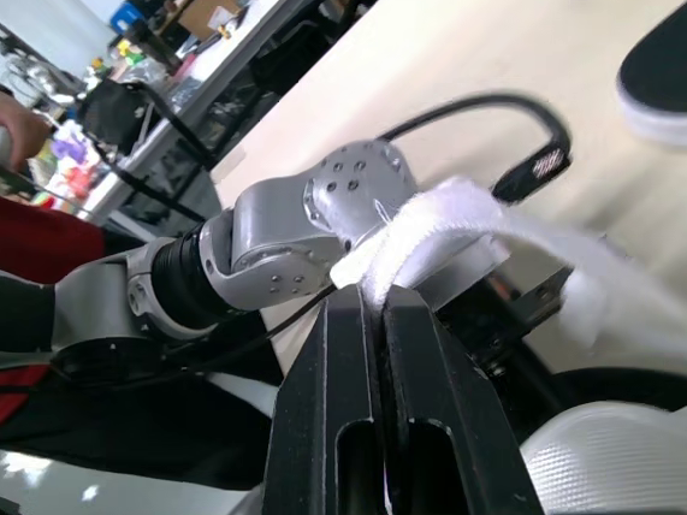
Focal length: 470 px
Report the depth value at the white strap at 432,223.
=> 9.8 centimeters
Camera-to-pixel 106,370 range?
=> 29.6 centimeters
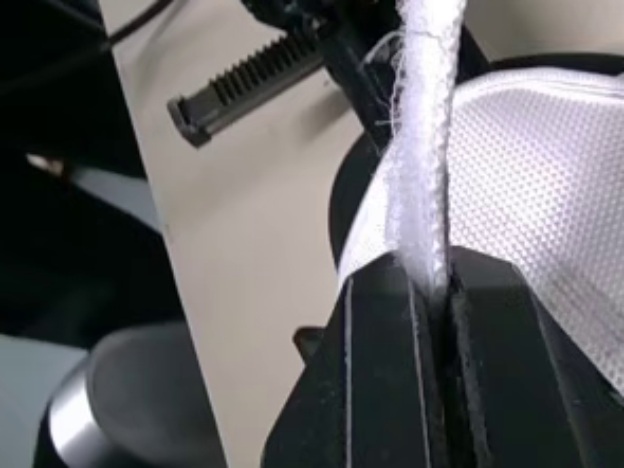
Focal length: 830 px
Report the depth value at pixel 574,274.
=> 12.2 centimeters
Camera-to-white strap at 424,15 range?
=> 8.2 centimeters
